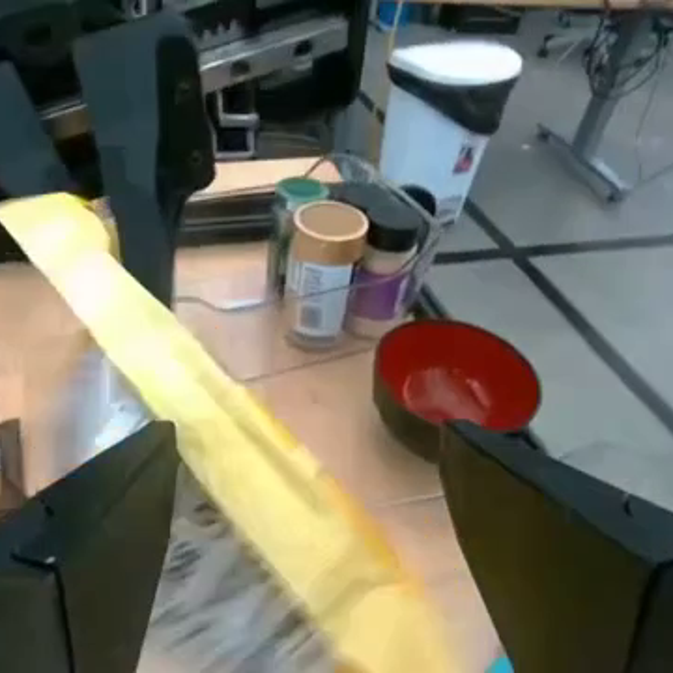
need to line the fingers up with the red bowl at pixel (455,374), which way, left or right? Right.
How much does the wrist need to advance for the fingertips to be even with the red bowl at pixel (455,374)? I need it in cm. About 32.0 cm.
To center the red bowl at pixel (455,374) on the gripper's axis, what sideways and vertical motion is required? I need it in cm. 14.5 cm to the right, 12.8 cm down.
